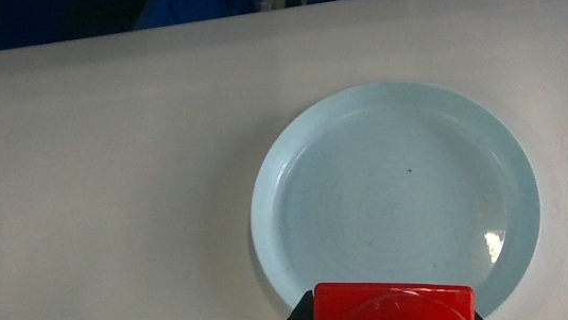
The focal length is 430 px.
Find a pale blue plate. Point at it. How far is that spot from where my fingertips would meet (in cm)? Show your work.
Where the fingertips would meet: pixel (379, 307), depth: about 10.1 cm
Pale blue plate: pixel (394, 197), depth: about 29.1 cm
Ahead = object depth - fingertip depth = 29.1 - 10.1 = 19.0 cm
Right of the fingertips: about 2.7 cm
Down from the fingertips: about -3.2 cm
Straight-line distance = sqrt(ahead^2 + right^2 + down^2) = sqrt(19.0^2 + 2.7^2 + (-3.2)^2) = 19.5 cm
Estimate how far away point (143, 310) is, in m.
0.281
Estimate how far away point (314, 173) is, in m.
0.303
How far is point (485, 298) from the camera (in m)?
0.252
